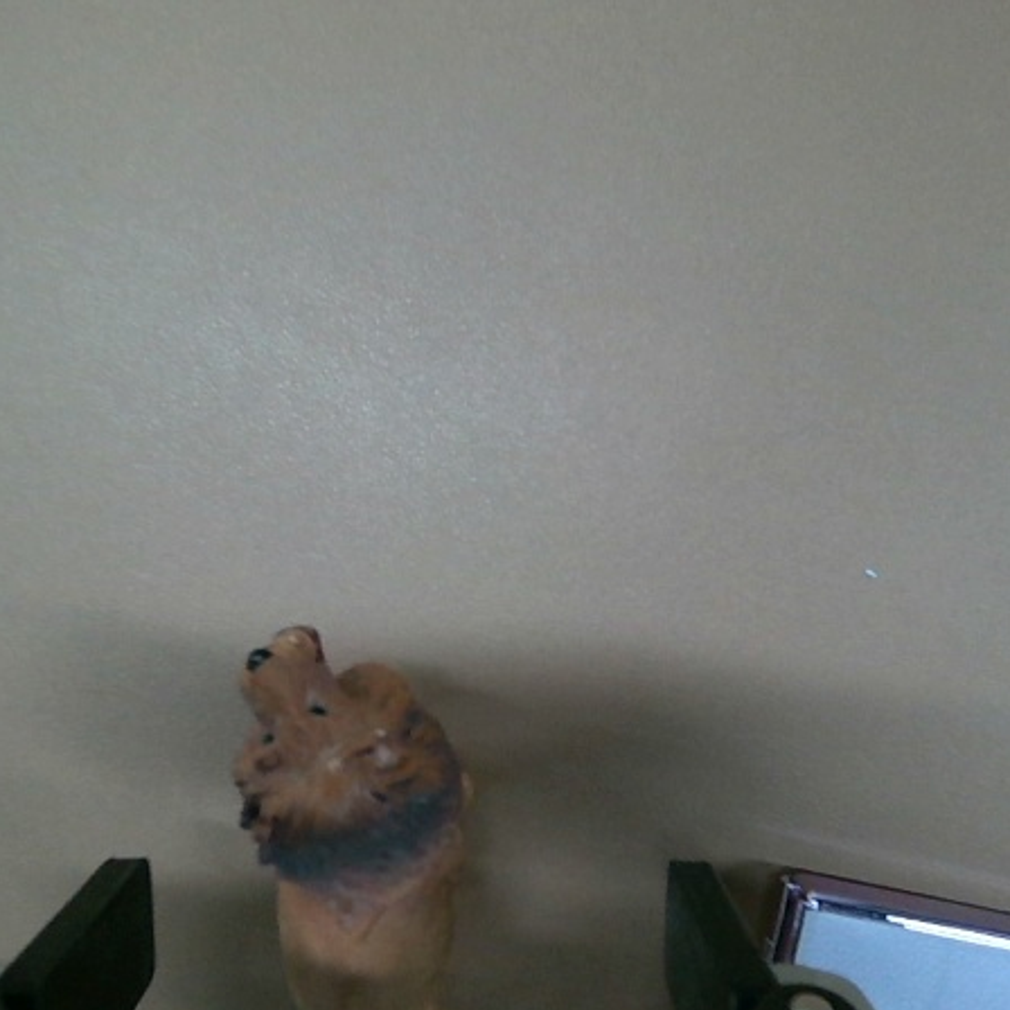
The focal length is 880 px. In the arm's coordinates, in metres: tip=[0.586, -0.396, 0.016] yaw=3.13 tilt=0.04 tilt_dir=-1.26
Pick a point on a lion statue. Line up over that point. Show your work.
Lion statue: pixel (352, 866)
Going straight down, the gripper lands at: (412, 881)
Error right in the image ~ -0.007 m
Error up in the image ~ 0.013 m
Image right, in the arm's axes = (cos(yaw), sin(yaw)) = (cos(3.13), sin(3.13)) = (-1.000, 0.012)
Image up, in the arm's axes = (-sin(yaw), cos(yaw)) = (-0.012, -1.000)
Move = error right * image right + error up * image up = -0.007 * (-1.000, 0.012) + 0.013 * (-0.012, -1.000) = (0.007, -0.013) m
Target = tip + move = (0.586, -0.396) + (0.007, -0.013) = (0.593, -0.409) m
Length of the move = sqrt(0.007**2 + (-0.013)**2) = 0.015 m
Lined up before moving (within 0.02 m)? 0.015 < 0.02, so yes
